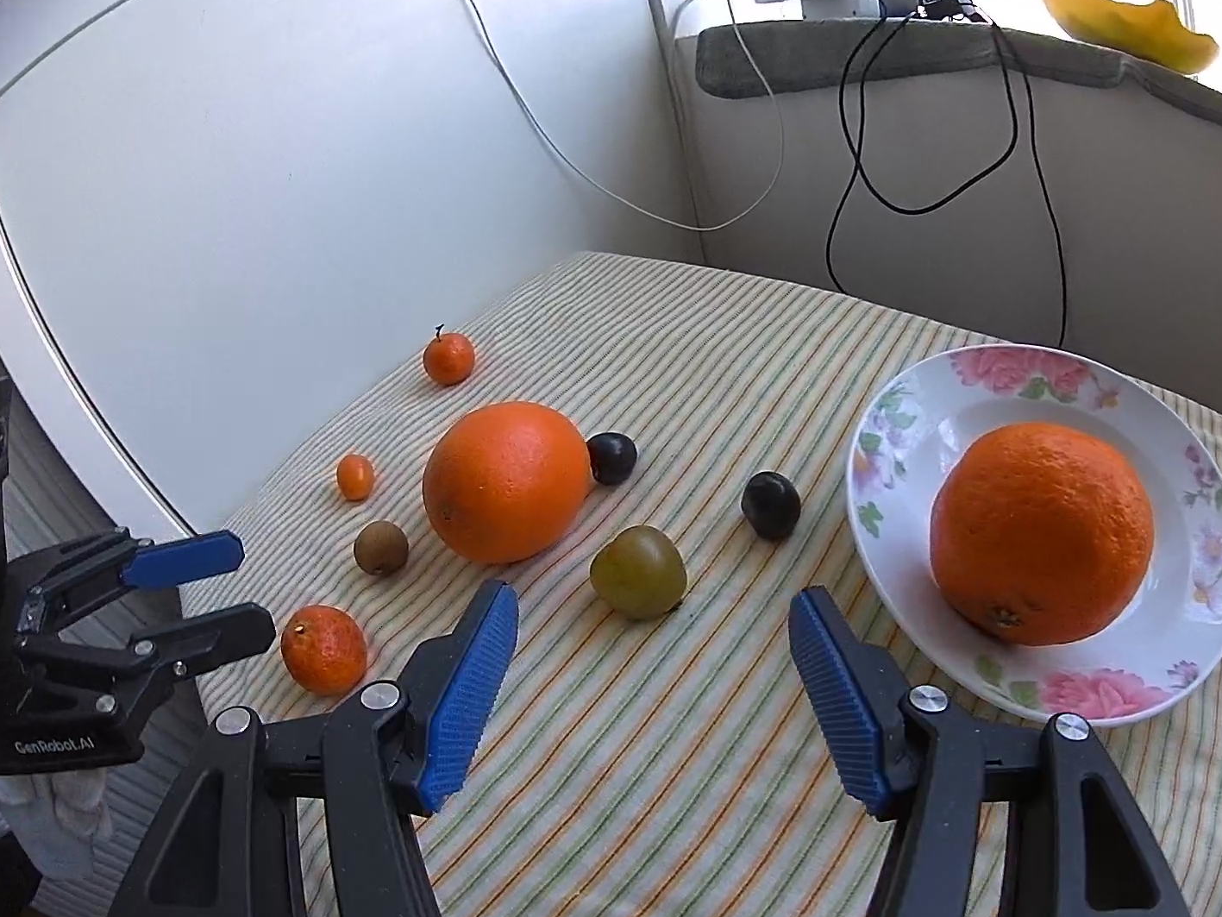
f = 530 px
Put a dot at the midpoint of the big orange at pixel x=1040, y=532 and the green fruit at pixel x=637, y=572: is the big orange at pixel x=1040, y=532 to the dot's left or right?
right

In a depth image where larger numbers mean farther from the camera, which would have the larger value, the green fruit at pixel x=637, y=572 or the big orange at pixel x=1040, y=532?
the green fruit

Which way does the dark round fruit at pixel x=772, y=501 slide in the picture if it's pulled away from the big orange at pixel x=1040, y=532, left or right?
left

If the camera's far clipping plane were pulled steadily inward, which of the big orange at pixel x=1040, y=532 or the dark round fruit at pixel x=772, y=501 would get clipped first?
the dark round fruit

